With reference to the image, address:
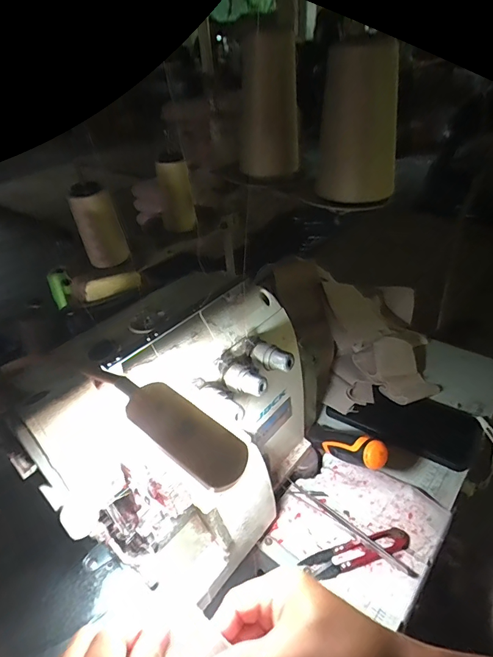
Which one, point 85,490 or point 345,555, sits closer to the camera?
point 85,490

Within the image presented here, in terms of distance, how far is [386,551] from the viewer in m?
0.385

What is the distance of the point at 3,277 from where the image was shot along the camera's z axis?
255.6cm

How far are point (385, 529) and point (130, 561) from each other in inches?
9.72

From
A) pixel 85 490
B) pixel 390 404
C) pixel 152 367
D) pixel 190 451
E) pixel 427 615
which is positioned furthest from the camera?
pixel 427 615

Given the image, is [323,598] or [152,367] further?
[152,367]

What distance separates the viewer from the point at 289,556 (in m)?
0.390

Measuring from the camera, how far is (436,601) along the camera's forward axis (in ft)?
3.196

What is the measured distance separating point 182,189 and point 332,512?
45.7 centimetres

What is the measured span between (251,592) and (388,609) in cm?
17.7

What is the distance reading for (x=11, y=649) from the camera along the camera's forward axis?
0.259 metres

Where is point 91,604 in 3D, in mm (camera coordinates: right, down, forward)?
(-104, 186, 274)

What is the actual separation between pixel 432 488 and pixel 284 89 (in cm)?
49.9

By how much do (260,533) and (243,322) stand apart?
0.685ft

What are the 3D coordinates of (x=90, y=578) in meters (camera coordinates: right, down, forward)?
(-0.110, 0.177, 0.286)

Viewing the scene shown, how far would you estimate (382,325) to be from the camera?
22.81 inches

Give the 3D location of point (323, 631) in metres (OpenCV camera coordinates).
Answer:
(0.042, 0.164, 0.220)

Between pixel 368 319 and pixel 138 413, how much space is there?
41.8cm

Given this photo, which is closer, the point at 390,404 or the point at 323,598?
the point at 323,598

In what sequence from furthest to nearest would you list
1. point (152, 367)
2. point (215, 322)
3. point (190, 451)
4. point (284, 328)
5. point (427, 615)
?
point (427, 615) → point (284, 328) → point (215, 322) → point (152, 367) → point (190, 451)

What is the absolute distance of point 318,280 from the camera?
0.574 metres

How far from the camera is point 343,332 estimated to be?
557mm

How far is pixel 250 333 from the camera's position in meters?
0.345
